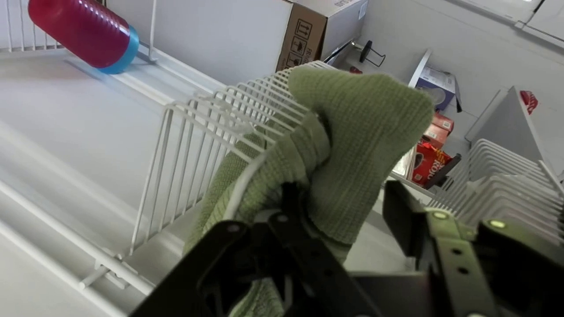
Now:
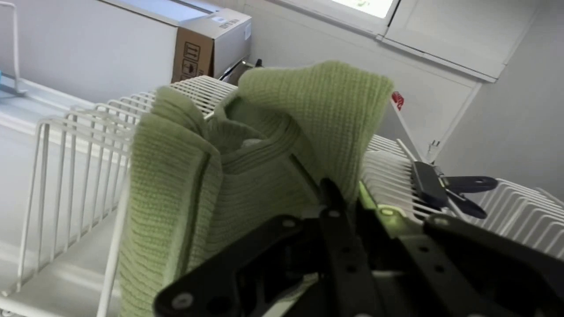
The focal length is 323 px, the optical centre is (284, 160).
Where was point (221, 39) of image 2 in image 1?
[335, 18]
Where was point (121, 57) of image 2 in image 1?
[237, 30]
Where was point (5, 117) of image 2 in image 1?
[138, 83]
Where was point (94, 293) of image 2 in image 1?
hidden
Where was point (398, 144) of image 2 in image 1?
[540, 168]
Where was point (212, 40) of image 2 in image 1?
[325, 19]
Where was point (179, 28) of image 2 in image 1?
[294, 4]
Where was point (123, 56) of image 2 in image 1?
[238, 29]
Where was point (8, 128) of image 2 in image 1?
[139, 94]
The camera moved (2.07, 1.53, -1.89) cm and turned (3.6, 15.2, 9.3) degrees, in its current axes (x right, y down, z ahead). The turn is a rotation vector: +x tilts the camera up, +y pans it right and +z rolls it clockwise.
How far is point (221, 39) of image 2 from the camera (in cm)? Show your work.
Match in image 1: (335, 18)
Lens distortion: small
Corrected for the turn = (335, 18) rotated by (-3.6, -15.2, -9.3) degrees = (227, 42)
Parallax in x = 227 - 221 = 6 px, too small to triangulate
Depth by eye ≈ 99.1 cm
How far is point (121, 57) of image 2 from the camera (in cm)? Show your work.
Match in image 1: (237, 30)
Lens distortion: small
Corrected for the turn = (237, 30) rotated by (-3.6, -15.2, -9.3) degrees = (125, 60)
Parallax in x = 125 - 121 = 4 px, too small to triangulate
Depth by eye ≈ 101.8 cm
